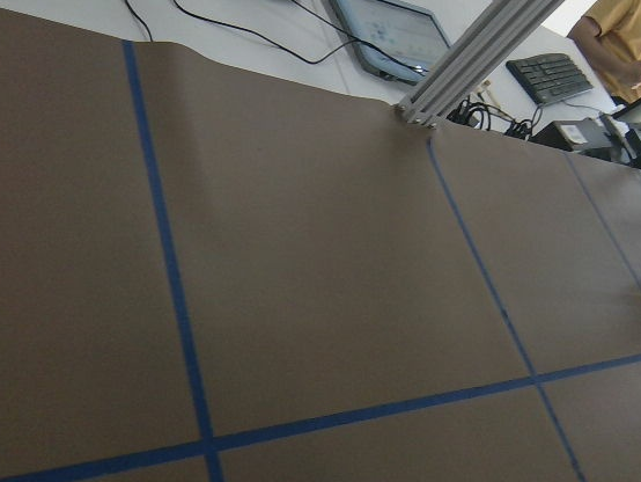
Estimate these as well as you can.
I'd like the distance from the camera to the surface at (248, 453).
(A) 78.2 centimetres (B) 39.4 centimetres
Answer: (B) 39.4 centimetres
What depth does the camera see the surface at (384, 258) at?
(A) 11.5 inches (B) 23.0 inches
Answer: (B) 23.0 inches
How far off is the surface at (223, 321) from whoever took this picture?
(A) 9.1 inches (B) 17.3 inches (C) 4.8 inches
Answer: (B) 17.3 inches
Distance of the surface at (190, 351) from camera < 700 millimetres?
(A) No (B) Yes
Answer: (B) Yes
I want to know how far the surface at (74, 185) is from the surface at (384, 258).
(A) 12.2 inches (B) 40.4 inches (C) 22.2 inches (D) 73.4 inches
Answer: (A) 12.2 inches
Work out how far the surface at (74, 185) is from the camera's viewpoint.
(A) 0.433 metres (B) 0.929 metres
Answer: (A) 0.433 metres
